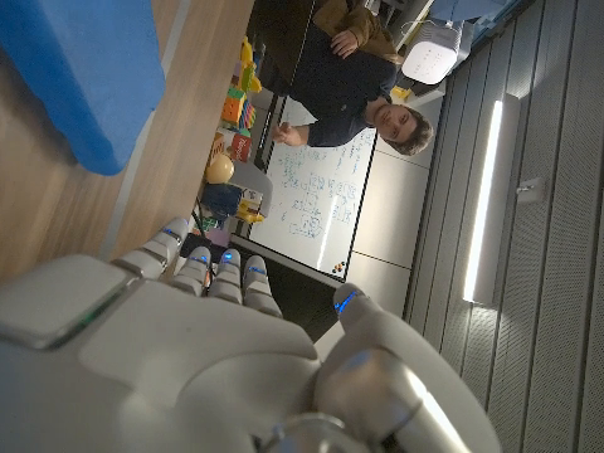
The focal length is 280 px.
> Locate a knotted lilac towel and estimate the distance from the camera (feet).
This image doesn't seem to have a knotted lilac towel in it.
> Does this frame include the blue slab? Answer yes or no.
Yes.
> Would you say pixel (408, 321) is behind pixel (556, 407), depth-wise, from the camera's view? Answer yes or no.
Yes.
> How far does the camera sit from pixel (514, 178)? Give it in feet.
Somewhere near 6.0 feet.
